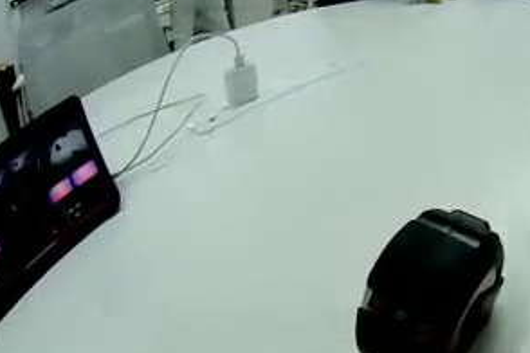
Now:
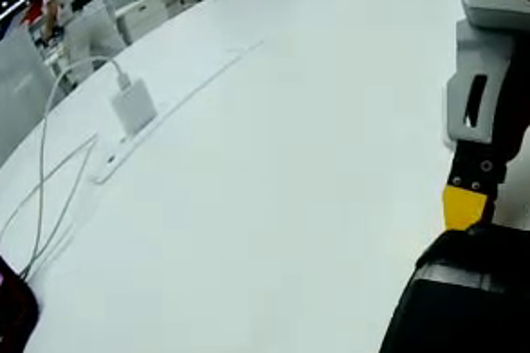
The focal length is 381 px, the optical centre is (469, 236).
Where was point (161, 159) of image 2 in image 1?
[261, 131]
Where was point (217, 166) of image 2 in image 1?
[307, 149]
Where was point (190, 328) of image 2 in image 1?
[256, 248]
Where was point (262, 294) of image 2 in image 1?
[318, 241]
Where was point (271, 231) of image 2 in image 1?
[337, 204]
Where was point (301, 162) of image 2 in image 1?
[373, 165]
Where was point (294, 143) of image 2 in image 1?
[371, 150]
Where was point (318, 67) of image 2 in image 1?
[403, 98]
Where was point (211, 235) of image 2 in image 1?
[291, 194]
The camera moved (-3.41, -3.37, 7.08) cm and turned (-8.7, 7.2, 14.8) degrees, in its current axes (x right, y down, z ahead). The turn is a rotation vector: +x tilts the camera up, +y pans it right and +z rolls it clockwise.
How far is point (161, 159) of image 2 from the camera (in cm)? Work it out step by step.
Match in image 1: (261, 131)
Lens distortion: too large to triangulate
Depth by eye ~ 25.7 cm
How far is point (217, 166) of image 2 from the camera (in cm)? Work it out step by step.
Match in image 1: (307, 149)
Lens distortion: too large to triangulate
Depth by eye ~ 24.7 cm
